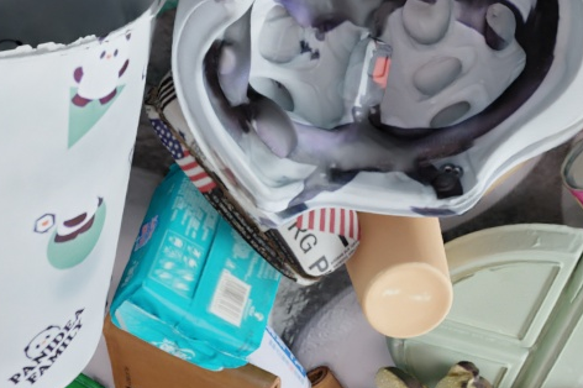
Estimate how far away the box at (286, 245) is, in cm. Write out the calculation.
Endpoints: (144, 105), (350, 258)
Real size ≈ 16.5 cm
Size in pixels = √((350 - 144)² + (258 - 105)²) = 257 px
Focal length ≈ 1130 px
Depth = focal length · real size / size in pixels = 1130 · 16.5 / 257 = 72.5 cm
